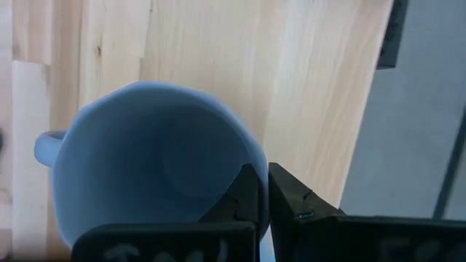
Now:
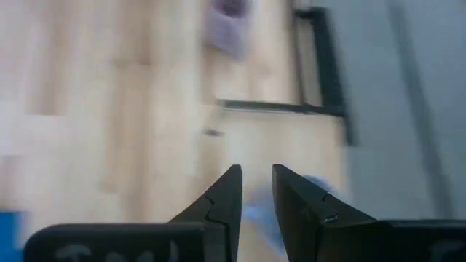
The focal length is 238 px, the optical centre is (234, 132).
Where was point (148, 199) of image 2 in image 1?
[83, 82]
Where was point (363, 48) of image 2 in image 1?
out of view
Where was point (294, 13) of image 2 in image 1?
out of view
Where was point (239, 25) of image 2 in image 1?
out of view
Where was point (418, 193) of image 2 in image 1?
[439, 141]
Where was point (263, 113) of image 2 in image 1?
out of view
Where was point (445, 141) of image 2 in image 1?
out of view
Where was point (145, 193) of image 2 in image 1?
[79, 73]
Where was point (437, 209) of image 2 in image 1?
[451, 159]
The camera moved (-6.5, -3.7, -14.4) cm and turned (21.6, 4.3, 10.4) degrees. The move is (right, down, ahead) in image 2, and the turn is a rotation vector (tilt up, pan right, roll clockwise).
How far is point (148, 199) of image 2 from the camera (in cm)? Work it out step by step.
Same point in image 1: (83, 82)
Lens distortion: small
Corrected for the turn = (83, 82) rotated by (-21.6, -4.3, -10.4) degrees = (55, 204)
Shift in x = 55 − 148 = -93 px
Pixels from centre = 55 − 234 = -179 px
Depth = (focal length × move right − pixels from centre × move ahead) ÷ shift = (238 × (-6.5) − (-179) × (-14.4)) ÷ (-93) = (-1547 − 2577.6) ÷ (-93) = -4124.6 ÷ (-93) = 44.4 cm
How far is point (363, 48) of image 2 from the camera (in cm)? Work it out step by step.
Same point in image 1: out of view, so can't triangulate
Depth by eye ≈ 177.7 cm
